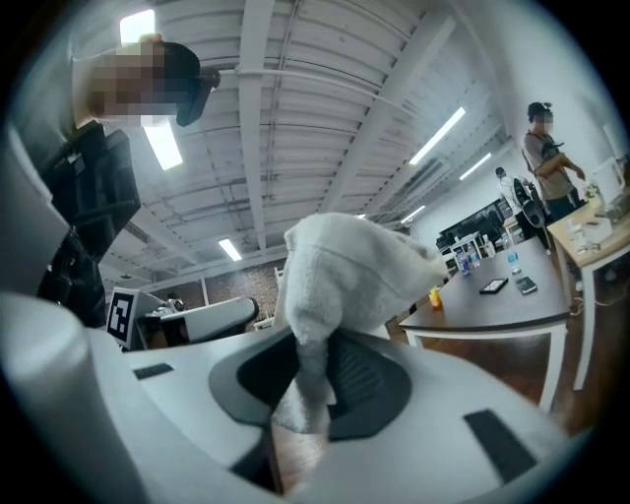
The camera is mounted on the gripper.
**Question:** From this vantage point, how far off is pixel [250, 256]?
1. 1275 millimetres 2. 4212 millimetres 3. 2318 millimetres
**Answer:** 2. 4212 millimetres

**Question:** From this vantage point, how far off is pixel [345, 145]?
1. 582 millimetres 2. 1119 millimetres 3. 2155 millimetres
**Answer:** 3. 2155 millimetres

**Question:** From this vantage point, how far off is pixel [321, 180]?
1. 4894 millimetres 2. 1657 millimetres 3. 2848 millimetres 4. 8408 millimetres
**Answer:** 3. 2848 millimetres

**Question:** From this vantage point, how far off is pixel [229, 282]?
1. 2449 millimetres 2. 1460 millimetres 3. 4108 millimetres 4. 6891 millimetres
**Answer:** 3. 4108 millimetres

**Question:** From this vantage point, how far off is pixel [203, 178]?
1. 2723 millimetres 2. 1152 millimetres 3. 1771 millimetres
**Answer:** 3. 1771 millimetres

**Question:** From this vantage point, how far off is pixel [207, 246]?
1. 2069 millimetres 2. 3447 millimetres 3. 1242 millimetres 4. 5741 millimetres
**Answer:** 2. 3447 millimetres

